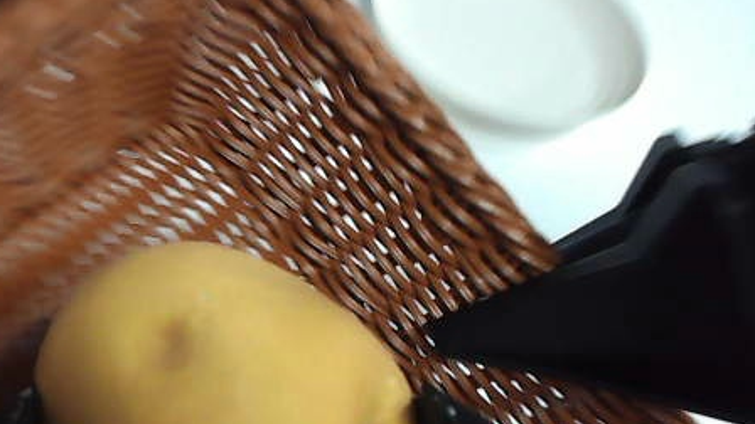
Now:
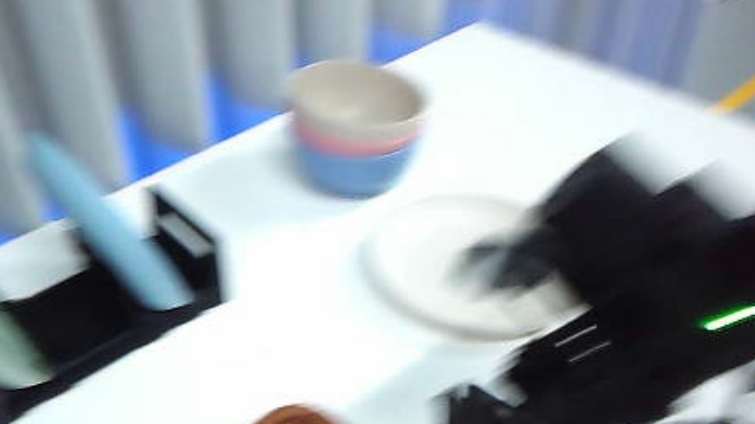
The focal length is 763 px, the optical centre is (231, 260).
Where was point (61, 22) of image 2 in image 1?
out of view
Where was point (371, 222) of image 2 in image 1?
out of view
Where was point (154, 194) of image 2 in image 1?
out of view
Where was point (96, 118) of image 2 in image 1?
out of view
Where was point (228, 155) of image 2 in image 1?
out of view
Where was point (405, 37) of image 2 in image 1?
out of view
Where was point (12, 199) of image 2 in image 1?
out of view
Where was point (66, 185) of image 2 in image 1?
out of view
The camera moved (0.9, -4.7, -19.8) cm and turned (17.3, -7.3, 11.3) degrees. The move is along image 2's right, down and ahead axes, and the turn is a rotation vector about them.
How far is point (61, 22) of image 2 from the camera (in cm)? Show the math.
In image 1: out of view, so can't triangulate
Depth by eye ≈ 75.9 cm
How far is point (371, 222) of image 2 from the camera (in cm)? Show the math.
In image 1: out of view, so can't triangulate
Depth by eye ≈ 84.3 cm
